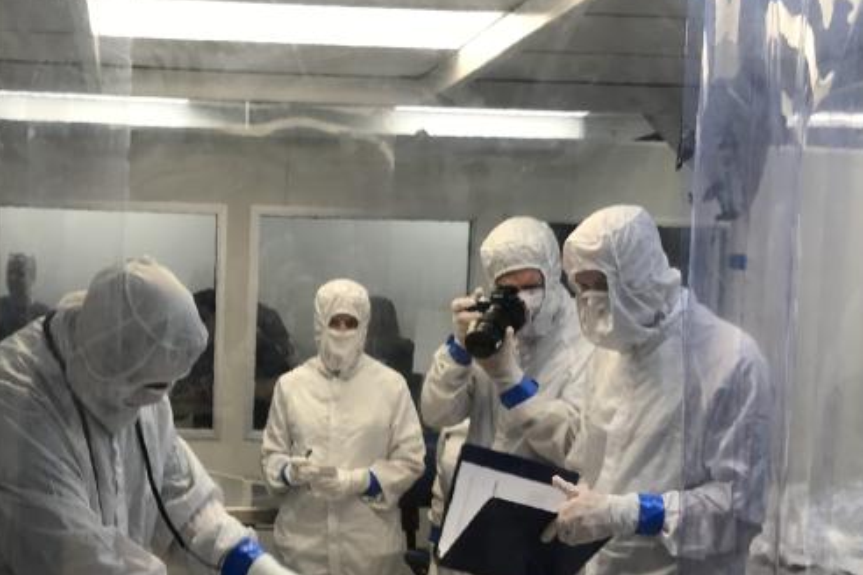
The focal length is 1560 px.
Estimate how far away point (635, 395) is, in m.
3.206
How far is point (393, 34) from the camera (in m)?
3.097
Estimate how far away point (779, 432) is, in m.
3.373
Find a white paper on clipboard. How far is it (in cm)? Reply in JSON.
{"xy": [486, 491], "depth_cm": 315.2}
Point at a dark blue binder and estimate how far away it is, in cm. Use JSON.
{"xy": [506, 525], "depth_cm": 317.5}
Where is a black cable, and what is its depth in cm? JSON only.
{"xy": [139, 444], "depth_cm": 304.0}
